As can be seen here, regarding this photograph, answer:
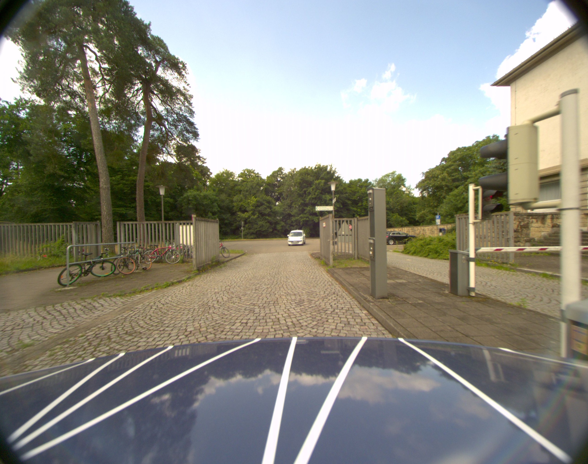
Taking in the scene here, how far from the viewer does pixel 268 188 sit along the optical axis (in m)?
69.1

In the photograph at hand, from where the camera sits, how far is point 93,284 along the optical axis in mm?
6499

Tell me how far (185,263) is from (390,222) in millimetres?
71445

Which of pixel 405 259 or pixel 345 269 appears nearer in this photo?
pixel 345 269

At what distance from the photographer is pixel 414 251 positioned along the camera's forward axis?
14.0 metres

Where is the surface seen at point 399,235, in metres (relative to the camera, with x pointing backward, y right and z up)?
(-23.84, 12.08, -0.20)

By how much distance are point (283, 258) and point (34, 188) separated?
37.8 meters

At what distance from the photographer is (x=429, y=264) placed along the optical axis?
9903 mm

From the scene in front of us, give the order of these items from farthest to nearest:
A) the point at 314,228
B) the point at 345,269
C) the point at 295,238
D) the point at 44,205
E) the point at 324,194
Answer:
the point at 314,228, the point at 324,194, the point at 44,205, the point at 295,238, the point at 345,269

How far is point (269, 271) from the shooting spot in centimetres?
884

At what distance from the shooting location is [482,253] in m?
4.39

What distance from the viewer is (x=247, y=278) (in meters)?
7.71

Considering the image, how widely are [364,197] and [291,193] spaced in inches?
794

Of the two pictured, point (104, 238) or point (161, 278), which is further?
point (104, 238)

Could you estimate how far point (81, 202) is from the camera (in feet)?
101

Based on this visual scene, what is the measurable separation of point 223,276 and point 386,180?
73.3 m

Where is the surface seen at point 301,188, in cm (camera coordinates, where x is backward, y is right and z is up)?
(-5326, 161, 1184)

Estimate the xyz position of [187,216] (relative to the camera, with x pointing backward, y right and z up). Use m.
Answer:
(-43.32, -22.71, 3.67)

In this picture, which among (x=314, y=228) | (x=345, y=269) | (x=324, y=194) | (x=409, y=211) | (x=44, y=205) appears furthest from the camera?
(x=409, y=211)

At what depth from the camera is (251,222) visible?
52432 millimetres

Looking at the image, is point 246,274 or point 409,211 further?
point 409,211

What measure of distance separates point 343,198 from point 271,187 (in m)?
27.6

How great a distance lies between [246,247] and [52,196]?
92.8 ft
